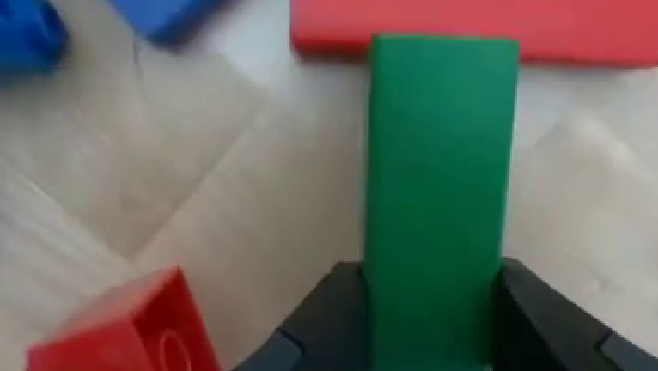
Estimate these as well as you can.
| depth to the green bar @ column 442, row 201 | 9 cm. |
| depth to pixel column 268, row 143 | 12 cm. |
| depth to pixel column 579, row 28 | 10 cm. |
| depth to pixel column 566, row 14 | 10 cm. |
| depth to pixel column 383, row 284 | 9 cm. |
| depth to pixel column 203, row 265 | 13 cm. |
